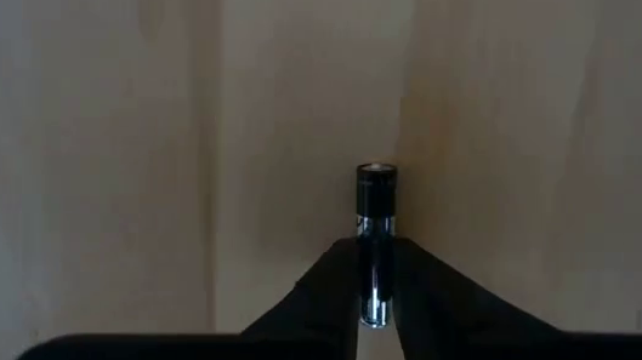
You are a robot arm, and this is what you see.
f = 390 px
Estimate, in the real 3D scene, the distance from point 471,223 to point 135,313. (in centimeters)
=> 9.7 cm
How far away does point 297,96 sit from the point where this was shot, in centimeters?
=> 9.9 cm
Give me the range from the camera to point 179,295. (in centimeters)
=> 11.1 cm
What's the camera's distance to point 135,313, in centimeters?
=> 11.2 cm
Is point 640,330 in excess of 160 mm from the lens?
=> no
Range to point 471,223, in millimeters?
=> 107 mm
